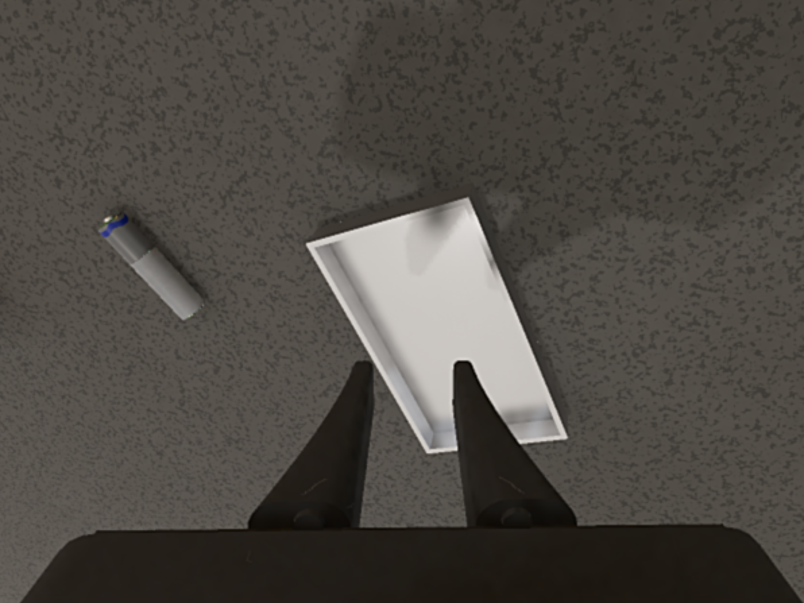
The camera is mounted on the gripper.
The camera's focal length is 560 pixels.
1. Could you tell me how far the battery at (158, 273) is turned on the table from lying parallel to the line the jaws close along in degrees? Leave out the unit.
56
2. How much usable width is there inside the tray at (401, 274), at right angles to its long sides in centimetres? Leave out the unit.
5.2
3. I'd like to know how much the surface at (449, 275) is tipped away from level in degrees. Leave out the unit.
0
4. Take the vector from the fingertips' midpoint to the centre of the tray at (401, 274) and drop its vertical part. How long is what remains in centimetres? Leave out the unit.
1.6
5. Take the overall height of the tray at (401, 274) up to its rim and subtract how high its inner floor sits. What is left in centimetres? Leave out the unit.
0.8
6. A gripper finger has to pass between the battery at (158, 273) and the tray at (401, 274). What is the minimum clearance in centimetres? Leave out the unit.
5.9
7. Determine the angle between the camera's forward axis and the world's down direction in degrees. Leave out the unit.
40
